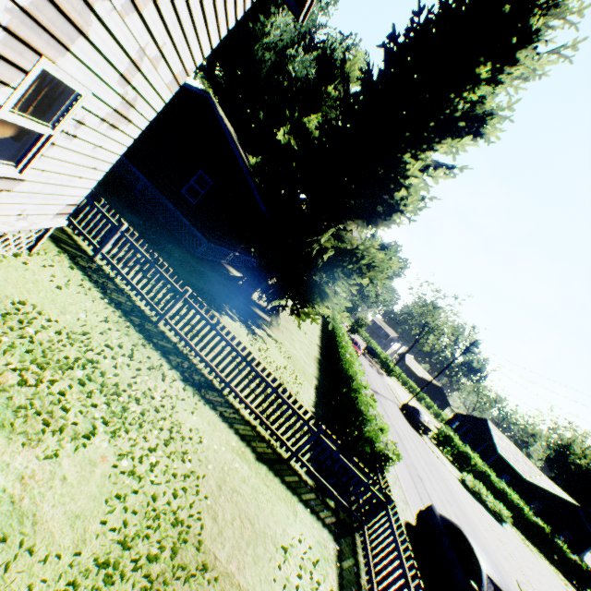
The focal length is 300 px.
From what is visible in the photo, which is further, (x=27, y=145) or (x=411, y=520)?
(x=411, y=520)

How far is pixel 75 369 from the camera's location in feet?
16.0

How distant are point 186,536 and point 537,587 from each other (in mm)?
26185

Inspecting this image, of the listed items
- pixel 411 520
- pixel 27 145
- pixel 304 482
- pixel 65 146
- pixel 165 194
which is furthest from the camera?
pixel 165 194

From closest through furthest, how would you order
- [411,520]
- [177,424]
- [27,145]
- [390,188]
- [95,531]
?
[95,531]
[27,145]
[177,424]
[411,520]
[390,188]

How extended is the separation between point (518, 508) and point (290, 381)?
3742 centimetres

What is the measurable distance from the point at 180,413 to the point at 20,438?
270 centimetres

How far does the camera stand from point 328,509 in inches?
292

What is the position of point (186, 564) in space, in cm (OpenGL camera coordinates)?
(-144, -357, -392)

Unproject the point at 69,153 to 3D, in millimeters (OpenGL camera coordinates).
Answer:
(-3605, 2264, -4719)

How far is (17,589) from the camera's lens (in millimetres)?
2670

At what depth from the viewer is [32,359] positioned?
442 cm

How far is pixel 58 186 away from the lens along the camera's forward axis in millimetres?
5148

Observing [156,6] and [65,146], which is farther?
[65,146]

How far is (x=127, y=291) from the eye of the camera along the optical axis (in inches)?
317

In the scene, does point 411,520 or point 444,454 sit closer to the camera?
point 411,520

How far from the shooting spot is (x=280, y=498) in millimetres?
6344

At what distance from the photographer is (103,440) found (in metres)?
4.33

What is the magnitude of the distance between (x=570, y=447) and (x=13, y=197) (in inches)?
3373

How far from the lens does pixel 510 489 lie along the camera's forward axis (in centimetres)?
3297

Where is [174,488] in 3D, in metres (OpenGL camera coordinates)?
(-1.87, -3.00, -4.60)

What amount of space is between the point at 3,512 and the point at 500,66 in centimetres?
2265

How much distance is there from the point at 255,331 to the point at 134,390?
8.80 metres
